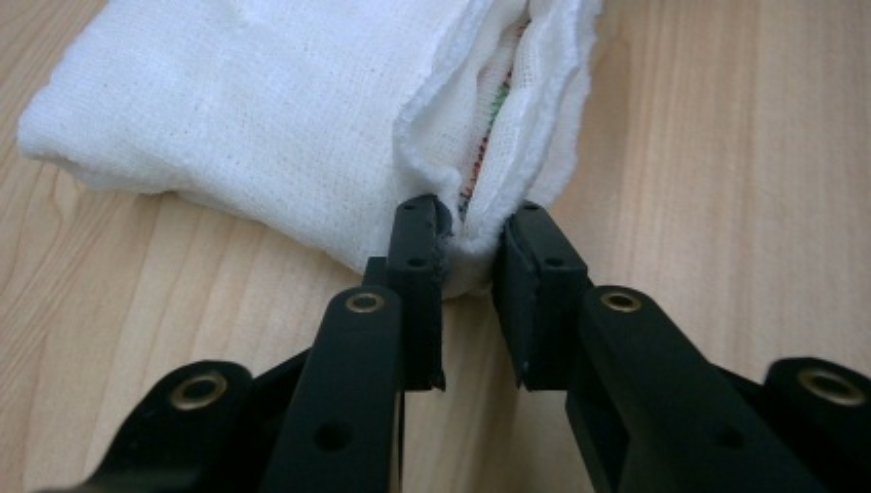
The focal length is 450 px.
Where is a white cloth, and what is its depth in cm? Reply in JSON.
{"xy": [303, 111], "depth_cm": 10.6}
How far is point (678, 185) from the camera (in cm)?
11.9
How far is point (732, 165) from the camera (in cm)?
11.9
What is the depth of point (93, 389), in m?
0.116
